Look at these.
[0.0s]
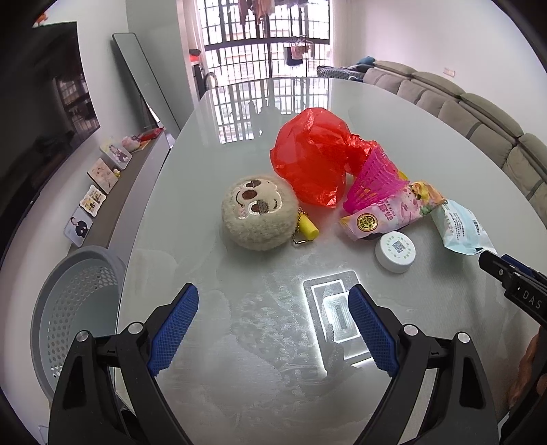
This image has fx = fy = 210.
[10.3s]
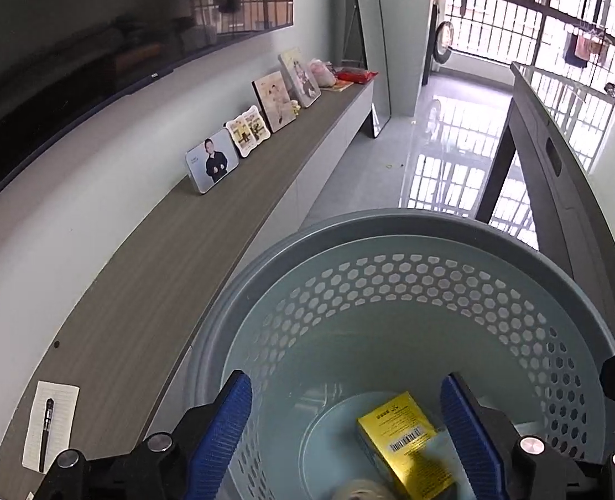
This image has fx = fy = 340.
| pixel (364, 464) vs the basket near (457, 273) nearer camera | the basket near (457, 273) |
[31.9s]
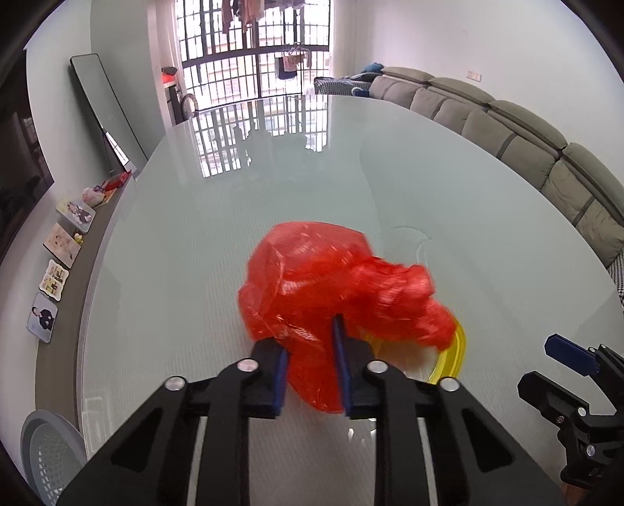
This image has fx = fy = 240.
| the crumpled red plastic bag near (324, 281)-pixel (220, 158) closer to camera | the crumpled red plastic bag near (324, 281) |
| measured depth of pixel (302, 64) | 260.4 cm |
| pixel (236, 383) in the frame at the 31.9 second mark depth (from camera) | 6.6 cm |
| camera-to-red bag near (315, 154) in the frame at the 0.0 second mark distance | 16.2 cm |
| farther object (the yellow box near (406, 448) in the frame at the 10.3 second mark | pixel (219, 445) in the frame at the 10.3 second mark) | the yellow box near (406, 448) in the frame at the 10.3 second mark |
